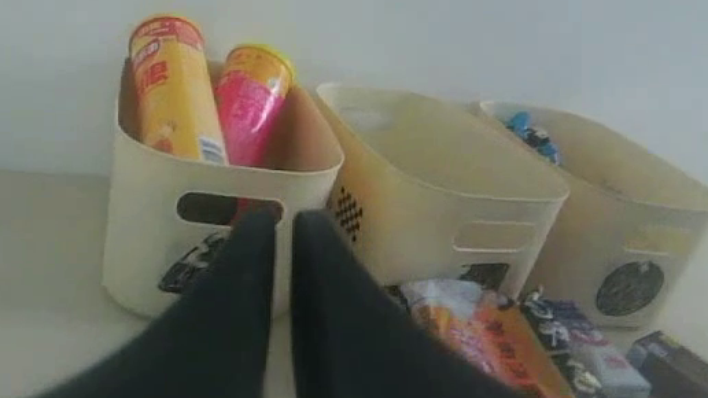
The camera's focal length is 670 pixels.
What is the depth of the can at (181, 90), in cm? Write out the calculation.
Physical span ≈ 6.2 cm
Endpoints: (137, 99), (210, 86)
Span in pixels = √((210 - 137)² + (99 - 86)²) = 74 px
Depth = focal length · physical span / span in pixels = 670 · 6.2 / 74 = 56.1 cm
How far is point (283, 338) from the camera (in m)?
0.53
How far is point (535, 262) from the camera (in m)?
0.63
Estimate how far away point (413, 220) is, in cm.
52.6
